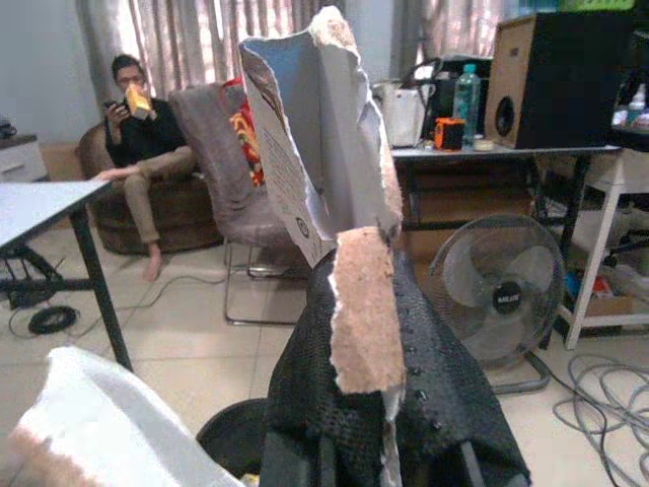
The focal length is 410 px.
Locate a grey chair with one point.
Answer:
(238, 183)

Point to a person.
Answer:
(143, 152)

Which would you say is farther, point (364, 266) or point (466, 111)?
point (466, 111)

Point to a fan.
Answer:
(497, 294)

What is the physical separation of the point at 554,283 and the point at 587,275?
0.141m

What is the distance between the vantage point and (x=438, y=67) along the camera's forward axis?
121.8 cm

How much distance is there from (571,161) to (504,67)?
39.2 cm

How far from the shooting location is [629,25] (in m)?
1.008

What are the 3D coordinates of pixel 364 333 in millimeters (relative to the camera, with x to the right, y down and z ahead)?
(5, 13, 60)

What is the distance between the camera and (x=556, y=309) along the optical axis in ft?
4.224

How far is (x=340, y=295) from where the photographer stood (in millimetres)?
63

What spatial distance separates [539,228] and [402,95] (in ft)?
1.773

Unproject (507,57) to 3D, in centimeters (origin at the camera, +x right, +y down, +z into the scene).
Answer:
(50.4, -52.1, 115.2)

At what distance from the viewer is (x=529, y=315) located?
1215 mm

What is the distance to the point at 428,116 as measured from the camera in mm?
1214

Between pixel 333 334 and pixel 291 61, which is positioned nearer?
pixel 333 334

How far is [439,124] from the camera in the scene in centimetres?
111.8

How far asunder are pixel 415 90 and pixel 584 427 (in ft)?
3.427

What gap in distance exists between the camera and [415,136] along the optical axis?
116.2 centimetres

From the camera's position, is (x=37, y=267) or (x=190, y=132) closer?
(x=37, y=267)
